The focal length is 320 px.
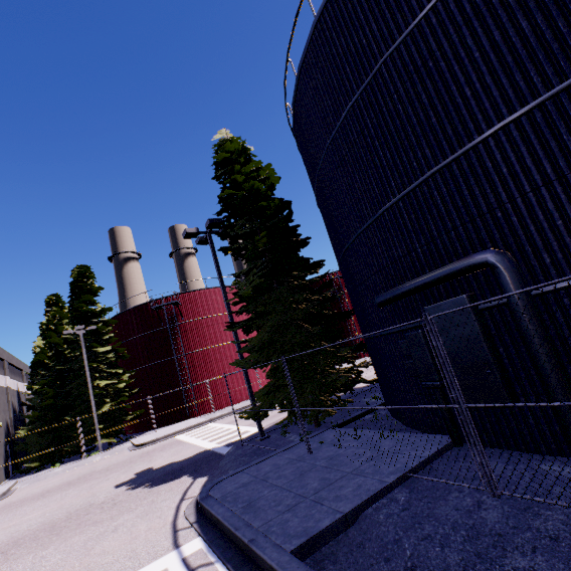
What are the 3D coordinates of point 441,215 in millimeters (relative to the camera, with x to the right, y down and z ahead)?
(3430, -1534, 7227)

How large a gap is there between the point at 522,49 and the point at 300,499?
9.61 m

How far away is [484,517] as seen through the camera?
195 inches

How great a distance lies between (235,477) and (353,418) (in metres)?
5.13

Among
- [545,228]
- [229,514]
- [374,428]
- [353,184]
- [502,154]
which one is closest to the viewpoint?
[545,228]

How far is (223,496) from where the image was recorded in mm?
8195

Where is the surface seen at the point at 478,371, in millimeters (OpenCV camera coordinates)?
(3985, 1785, 6743)

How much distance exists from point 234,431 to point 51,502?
28.7 feet

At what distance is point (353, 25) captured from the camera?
8.57 meters

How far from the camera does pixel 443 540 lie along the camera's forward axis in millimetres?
4727

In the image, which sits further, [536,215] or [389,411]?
[389,411]

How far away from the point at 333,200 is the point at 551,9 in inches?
255

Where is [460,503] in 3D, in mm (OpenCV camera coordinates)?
(2934, 3648, 5377)

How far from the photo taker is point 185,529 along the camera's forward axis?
7516mm

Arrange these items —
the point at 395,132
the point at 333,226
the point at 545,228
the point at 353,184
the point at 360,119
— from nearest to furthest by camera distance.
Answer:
the point at 545,228 < the point at 395,132 < the point at 360,119 < the point at 353,184 < the point at 333,226

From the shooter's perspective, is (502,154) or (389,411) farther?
(389,411)

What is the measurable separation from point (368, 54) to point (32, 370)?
33.9 metres

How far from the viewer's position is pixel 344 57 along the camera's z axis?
9.01 m

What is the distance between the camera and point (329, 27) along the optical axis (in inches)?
368

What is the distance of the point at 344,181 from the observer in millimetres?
10089

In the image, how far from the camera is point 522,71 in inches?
233

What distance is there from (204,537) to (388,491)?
4033mm

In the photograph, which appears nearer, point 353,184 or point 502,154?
point 502,154
